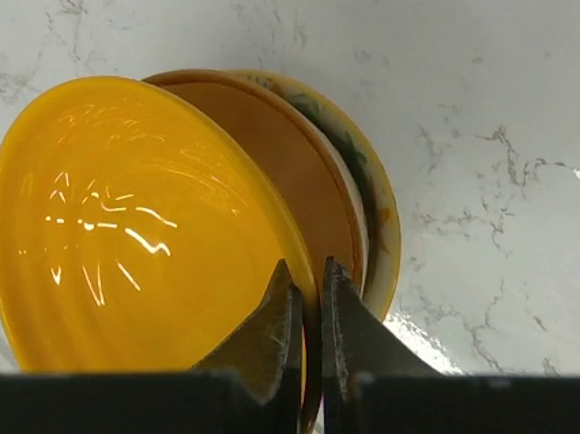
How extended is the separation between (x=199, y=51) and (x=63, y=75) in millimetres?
89

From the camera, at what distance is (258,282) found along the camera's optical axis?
166mm

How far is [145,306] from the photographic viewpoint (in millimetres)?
185

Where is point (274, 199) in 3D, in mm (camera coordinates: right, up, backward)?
(-4, 4, -125)

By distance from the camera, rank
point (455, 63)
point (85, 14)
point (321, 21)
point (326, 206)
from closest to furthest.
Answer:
point (326, 206)
point (455, 63)
point (321, 21)
point (85, 14)

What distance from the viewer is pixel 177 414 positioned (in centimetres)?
3.4

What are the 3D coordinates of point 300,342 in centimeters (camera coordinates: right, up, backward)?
(0.2, -2.2, -9.3)

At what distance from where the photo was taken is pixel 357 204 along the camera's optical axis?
164 millimetres

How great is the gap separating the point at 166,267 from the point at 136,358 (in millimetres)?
35

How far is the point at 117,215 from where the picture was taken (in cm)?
18.3

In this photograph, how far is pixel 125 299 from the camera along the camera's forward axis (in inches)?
7.39

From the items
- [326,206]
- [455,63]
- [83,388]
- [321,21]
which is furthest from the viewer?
[321,21]

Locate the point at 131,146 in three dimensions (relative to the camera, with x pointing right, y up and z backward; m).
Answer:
(-0.050, 0.022, -0.170)

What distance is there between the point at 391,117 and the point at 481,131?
0.037 m

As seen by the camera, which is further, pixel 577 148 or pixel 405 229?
pixel 405 229

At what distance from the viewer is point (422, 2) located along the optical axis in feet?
0.674

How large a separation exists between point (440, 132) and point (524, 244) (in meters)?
0.055

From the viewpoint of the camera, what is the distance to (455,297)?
221 mm

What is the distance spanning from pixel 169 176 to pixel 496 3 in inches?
5.38

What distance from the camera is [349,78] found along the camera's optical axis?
0.224 m

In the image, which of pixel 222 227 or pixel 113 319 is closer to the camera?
pixel 222 227

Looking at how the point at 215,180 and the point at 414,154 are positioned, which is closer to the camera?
the point at 215,180

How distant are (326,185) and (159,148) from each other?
0.174ft
